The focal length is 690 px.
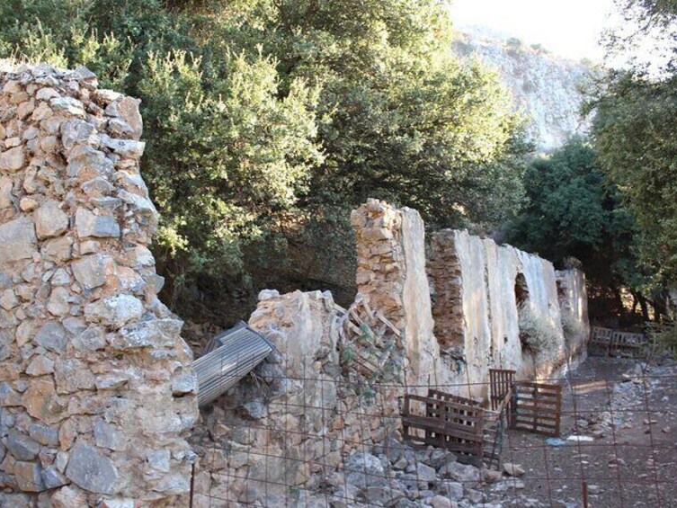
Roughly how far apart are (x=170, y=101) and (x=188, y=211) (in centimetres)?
174

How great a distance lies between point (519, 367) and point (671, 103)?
6525 millimetres

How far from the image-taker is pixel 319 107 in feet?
41.8

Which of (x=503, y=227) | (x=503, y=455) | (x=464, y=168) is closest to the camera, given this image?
(x=503, y=455)

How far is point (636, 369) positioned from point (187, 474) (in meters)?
16.0

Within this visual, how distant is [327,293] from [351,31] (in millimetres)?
7571

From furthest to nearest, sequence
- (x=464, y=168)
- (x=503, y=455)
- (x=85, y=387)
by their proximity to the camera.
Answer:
1. (x=464, y=168)
2. (x=503, y=455)
3. (x=85, y=387)

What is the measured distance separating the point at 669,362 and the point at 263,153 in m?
13.8

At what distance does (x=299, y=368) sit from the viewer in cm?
702

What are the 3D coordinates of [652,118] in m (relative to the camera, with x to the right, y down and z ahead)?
(4.57, -1.98, 10.18)

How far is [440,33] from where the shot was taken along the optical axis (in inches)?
616

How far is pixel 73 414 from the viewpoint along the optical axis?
159 inches

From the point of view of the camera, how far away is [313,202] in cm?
1362

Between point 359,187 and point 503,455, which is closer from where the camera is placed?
point 503,455

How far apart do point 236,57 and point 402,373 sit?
589 cm

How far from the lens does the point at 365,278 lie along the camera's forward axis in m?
9.39

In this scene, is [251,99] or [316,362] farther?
[251,99]

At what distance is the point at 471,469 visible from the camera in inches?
304

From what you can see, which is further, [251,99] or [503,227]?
[503,227]

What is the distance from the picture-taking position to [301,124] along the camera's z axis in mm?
11059

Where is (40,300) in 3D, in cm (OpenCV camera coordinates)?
(-183, 29, 421)

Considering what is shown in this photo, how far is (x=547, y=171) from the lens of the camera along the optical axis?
24403 mm

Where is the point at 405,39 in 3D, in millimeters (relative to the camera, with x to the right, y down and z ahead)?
(1397, -4457, 14382)
